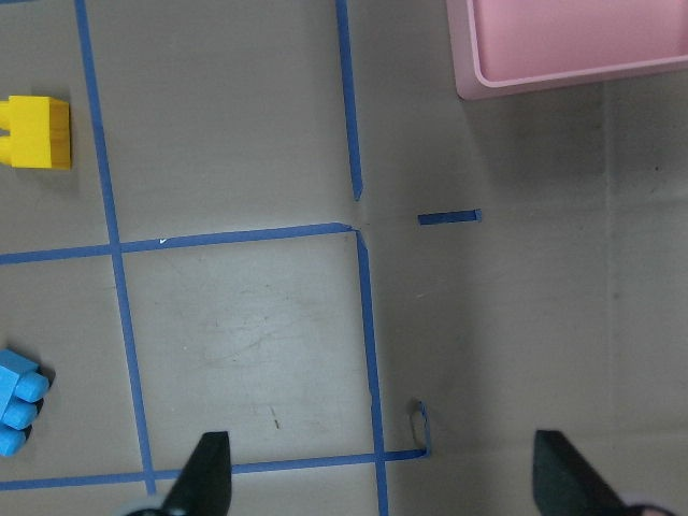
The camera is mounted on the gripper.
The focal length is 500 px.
required lateral move for the yellow block - left
fingertip plane to the yellow block - 11.8 inches
